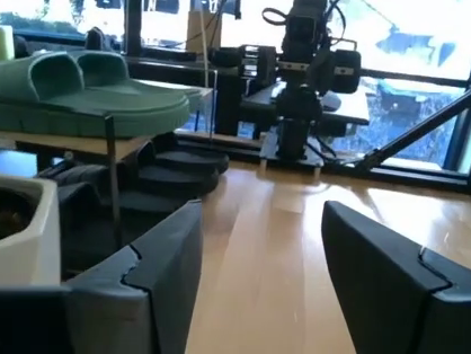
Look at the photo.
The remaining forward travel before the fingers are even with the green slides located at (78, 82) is 30.4cm.
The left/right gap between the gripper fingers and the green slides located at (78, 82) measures 17.9cm left.
